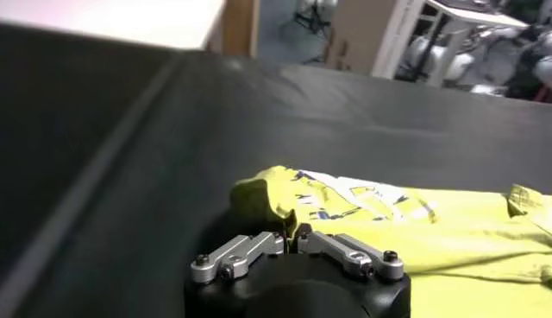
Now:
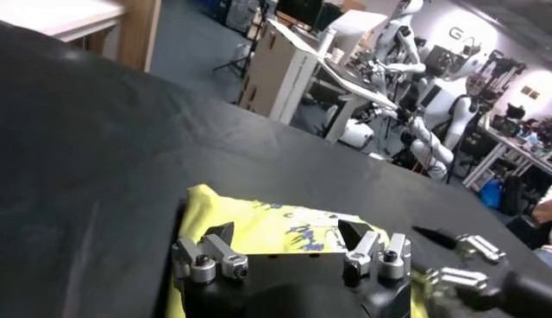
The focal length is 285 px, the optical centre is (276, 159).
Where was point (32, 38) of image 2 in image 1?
[212, 65]
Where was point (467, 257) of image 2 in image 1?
out of view
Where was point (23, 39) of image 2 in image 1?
[209, 69]
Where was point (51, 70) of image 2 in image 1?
[246, 93]
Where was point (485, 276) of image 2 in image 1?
out of view
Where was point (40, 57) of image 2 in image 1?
[231, 83]
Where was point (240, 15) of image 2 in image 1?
out of view
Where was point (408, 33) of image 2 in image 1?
out of view
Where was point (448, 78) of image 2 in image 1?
out of view
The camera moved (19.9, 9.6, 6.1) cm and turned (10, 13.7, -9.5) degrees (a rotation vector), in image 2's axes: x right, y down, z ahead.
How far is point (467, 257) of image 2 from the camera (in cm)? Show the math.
Same point in image 1: out of view, so can't triangulate
Estimated depth ≈ 38.4 cm
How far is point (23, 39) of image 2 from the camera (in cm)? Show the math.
Same point in image 1: (209, 69)
Lens distortion: small
With the camera's turn undone = (209, 69) rotated by (-10, -13.7, 9.5) degrees = (149, 100)
Parallax in x = 149 - 23 = 126 px
Pixels from centre = 149 - 276 = -127 px
Depth = (focal length * move right - pixels from centre * move ahead) / parallax = (285 * 19.9 - (-127) * 6.1) / 126 = (5671.5 - (-774.7)) / 126 = 6446.2 / 126 = 51.2 cm
